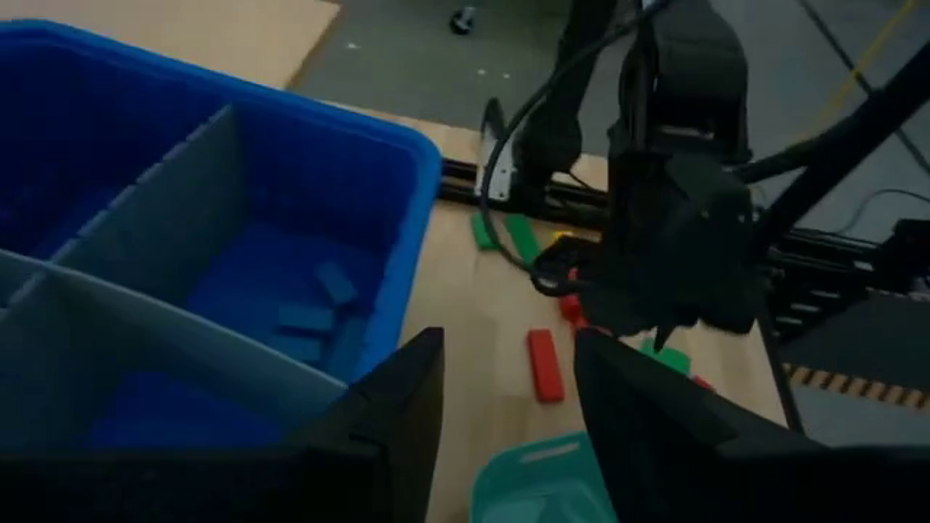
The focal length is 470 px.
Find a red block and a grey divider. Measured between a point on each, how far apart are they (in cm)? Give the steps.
Red block: at (547, 375), depth ≈ 56.7 cm
Grey divider: at (89, 331), depth ≈ 39.4 cm
Gap in the image plane ≈ 42.3 cm
Depth gap = 56.7 − 39.4 = 17.3 cm
Distance = √(gap in the image plane² + depth gap²) = √(42.3² + 17.3²) = 45.7 cm
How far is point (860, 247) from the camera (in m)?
0.777
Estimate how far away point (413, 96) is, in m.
2.388
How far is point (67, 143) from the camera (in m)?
0.538
